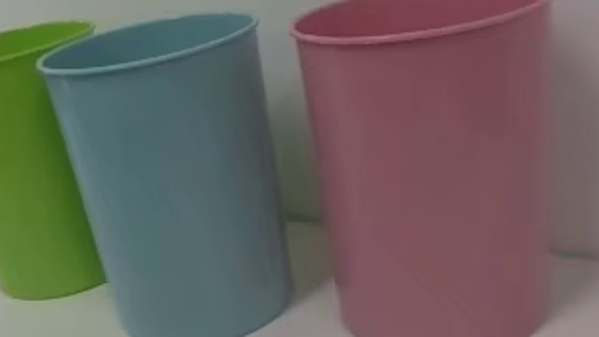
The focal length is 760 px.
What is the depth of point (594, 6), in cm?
51.3
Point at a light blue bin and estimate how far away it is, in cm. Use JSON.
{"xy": [178, 184], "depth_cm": 52.3}
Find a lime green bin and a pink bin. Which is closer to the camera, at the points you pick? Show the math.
Lime green bin: at (10, 163), depth ≈ 64.2 cm
Pink bin: at (429, 184), depth ≈ 45.7 cm
Comparison: 45.7 < 64.2
Closer: pink bin
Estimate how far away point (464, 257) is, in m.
0.476
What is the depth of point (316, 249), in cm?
69.3
